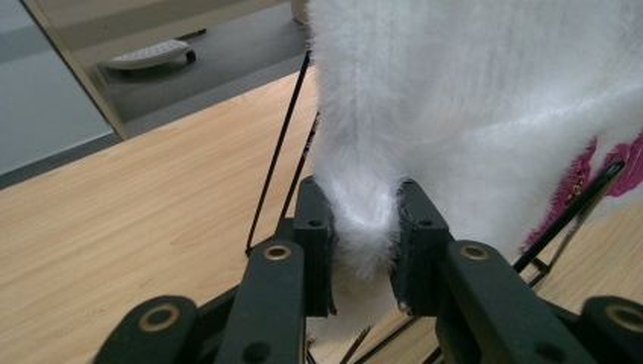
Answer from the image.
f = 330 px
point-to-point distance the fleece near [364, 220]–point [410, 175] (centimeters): 2.5
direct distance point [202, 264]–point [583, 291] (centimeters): 30.3
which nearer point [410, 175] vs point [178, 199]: point [410, 175]
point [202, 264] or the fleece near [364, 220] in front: fleece near [364, 220]
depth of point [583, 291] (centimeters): 24.6
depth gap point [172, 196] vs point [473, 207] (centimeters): 20.7
